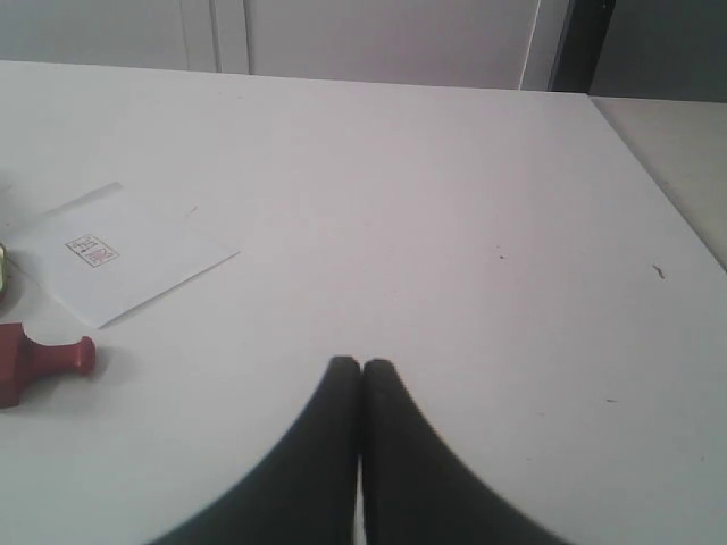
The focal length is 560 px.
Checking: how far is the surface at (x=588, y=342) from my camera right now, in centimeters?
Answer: Somewhere near 35.2 cm.
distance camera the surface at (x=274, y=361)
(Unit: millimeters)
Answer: Looks like 333 mm.
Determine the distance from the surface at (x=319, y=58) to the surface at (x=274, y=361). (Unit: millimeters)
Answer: They're about 638 mm apart.
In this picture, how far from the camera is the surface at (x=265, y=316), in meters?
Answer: 0.363 m from the camera.
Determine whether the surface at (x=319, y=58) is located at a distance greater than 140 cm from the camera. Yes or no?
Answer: no
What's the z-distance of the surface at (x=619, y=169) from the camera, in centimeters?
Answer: It's about 53.0 cm away.
